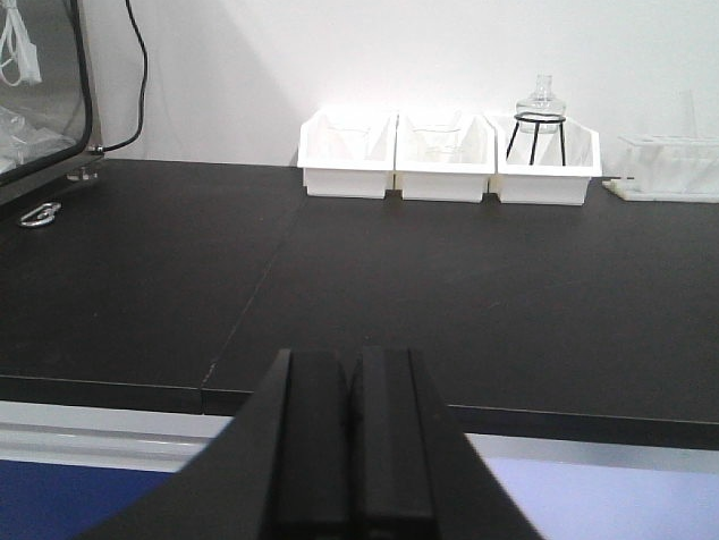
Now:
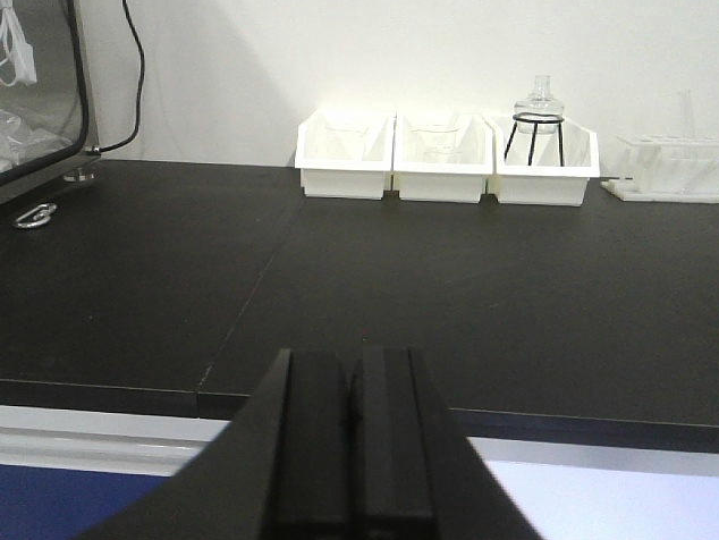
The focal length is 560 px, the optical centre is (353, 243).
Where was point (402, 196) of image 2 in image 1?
[404, 196]
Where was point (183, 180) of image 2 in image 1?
[186, 180]
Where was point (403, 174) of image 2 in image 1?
[405, 173]
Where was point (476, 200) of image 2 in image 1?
[478, 199]
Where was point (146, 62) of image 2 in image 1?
[150, 62]
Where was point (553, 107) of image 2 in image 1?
[555, 106]
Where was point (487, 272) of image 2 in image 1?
[488, 271]
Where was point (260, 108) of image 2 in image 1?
[262, 108]
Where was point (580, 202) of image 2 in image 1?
[581, 201]
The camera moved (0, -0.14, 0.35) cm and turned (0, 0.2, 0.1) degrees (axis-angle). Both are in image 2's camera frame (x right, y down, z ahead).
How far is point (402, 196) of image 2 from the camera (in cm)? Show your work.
Same point in image 1: (404, 196)
Lens distortion: small
Without the rotation = (404, 196) rotated by (0, -0.2, -0.1) degrees = (402, 196)
Parallax in x = 402 - 402 = 0 px, too small to triangulate
Depth: about 91.2 cm
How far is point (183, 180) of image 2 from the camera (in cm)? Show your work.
Same point in image 1: (186, 180)
Lens distortion: small
Without the rotation = (186, 180) rotated by (0, -0.2, -0.1) degrees = (184, 180)
Parallax in x = 184 - 183 = 1 px, too small to triangulate
Depth: about 98.6 cm
